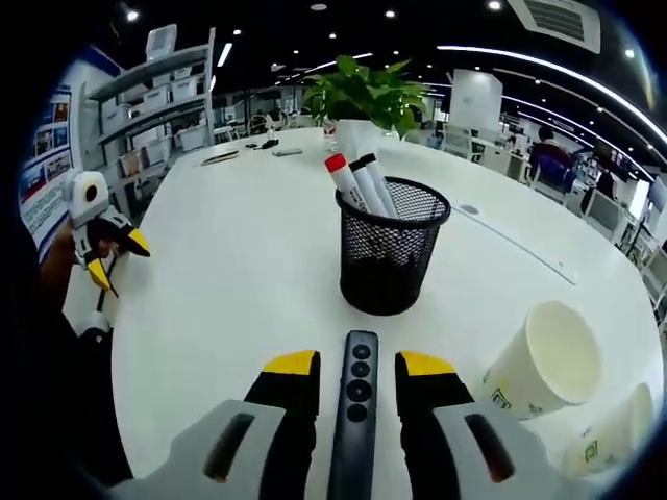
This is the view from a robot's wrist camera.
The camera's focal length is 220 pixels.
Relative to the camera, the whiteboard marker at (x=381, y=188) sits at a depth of 18 centimetres.
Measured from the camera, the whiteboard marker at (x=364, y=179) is 17 centimetres away.
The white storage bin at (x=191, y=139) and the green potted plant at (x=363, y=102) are 222 centimetres apart.
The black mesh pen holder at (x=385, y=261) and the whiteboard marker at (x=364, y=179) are 7 centimetres apart.
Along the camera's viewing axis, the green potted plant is 47 centimetres out.
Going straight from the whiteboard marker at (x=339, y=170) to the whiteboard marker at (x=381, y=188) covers 5 centimetres.
